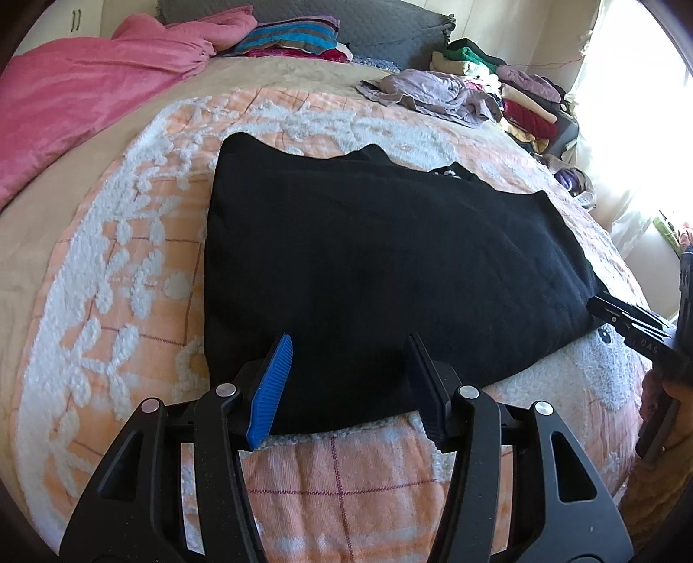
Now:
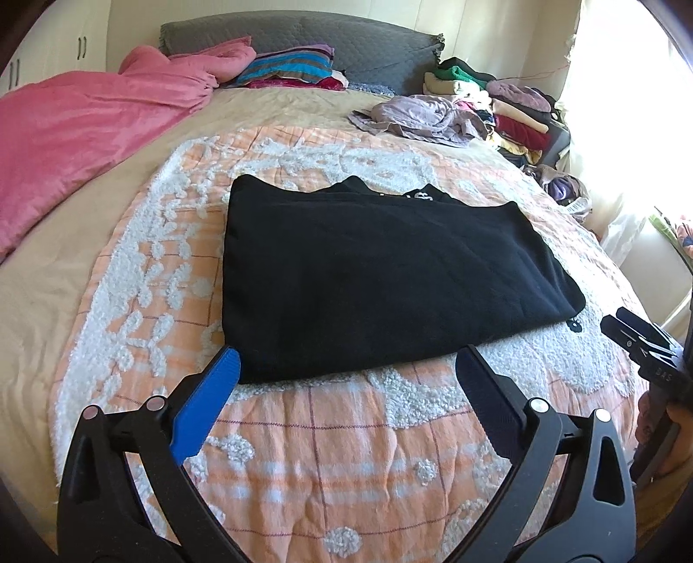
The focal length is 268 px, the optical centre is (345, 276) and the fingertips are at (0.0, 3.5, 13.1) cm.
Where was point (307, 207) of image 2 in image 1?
[317, 177]
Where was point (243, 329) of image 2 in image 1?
[233, 350]
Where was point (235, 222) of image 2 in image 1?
[223, 196]
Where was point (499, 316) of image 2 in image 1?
[550, 328]
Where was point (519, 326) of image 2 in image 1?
[566, 340]
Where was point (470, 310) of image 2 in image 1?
[522, 321]
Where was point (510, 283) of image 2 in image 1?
[555, 286]
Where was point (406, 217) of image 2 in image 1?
[438, 197]
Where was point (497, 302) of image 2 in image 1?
[547, 311]
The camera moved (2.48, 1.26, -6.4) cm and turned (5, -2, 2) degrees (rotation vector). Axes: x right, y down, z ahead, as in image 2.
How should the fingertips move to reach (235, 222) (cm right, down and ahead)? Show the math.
Same point in image 1: (223, 196)
Lens distortion: too large to triangulate
Depth ≈ 22.7 cm
Right of the camera ≈ -10.1 cm
Down from the camera ≈ -4.9 cm
From the fingertips = (right, down, depth) − fingertips = (-10.1, -4.9, 22.7) − (0.0, 3.5, 13.1) = (-10.1, -8.4, 9.6) cm
Between the fingers? no
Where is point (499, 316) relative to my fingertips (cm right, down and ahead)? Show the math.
Same point in image 1: (550, 328)
Lens distortion: too large to triangulate
Depth ≈ 20.8 cm
Right of the camera ≈ 13.6 cm
Down from the camera ≈ 3.6 cm
From the fingertips = (right, down, depth) − fingertips = (13.6, 3.6, 20.8) − (0.0, 3.5, 13.1) = (13.6, 0.1, 7.7) cm
Between the fingers? no
